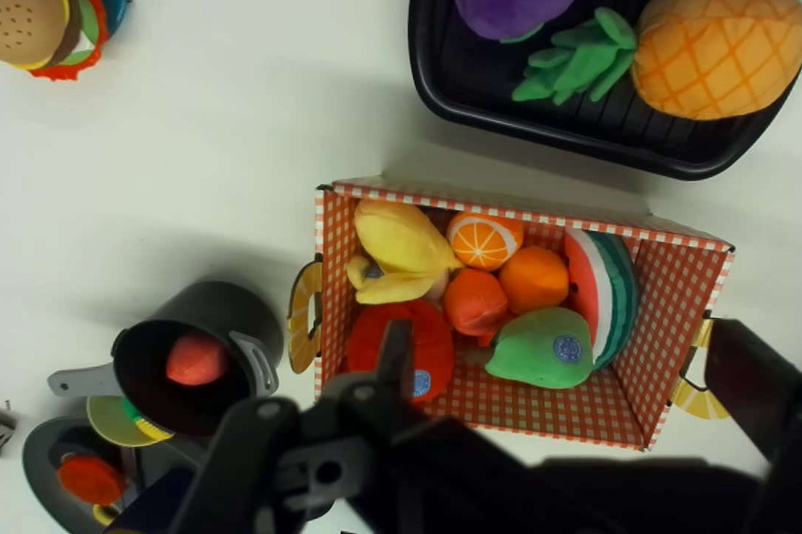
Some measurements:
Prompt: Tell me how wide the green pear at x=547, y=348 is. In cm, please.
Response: I'd put it at 7.2 centimetres.

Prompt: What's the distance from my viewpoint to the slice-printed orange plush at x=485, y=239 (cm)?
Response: Approximately 40.0 centimetres.

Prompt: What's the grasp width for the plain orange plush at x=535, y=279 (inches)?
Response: Best guess: 2.0 inches.

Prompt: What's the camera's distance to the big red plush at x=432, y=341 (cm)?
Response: 38.6 centimetres.

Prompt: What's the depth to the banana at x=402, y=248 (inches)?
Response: Somewhere near 14.9 inches.

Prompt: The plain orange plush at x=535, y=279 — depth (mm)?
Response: It's about 412 millimetres away.

